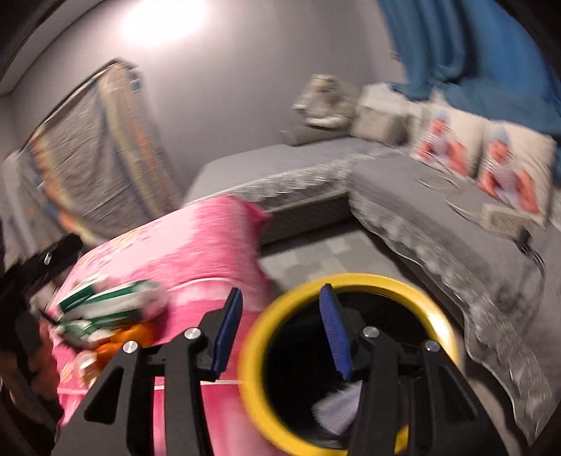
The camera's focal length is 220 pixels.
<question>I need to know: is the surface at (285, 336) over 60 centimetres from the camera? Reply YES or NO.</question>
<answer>NO</answer>
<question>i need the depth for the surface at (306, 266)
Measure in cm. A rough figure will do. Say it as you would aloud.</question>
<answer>One hundred fifteen centimetres</answer>
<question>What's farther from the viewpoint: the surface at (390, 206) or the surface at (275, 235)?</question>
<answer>The surface at (275, 235)</answer>
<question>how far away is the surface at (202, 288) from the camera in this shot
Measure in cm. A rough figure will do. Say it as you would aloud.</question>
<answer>Thirty-two centimetres</answer>
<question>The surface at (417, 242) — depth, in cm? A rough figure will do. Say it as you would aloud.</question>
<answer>Sixty-eight centimetres</answer>
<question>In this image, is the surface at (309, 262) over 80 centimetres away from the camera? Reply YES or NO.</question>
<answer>YES</answer>
